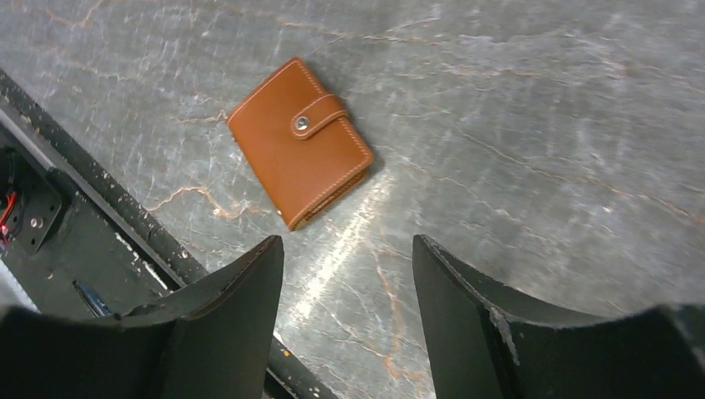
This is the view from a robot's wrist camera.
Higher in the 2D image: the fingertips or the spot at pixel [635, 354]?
the fingertips

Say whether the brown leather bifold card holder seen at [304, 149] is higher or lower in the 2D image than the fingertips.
higher

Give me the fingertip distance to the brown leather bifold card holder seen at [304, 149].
117 millimeters

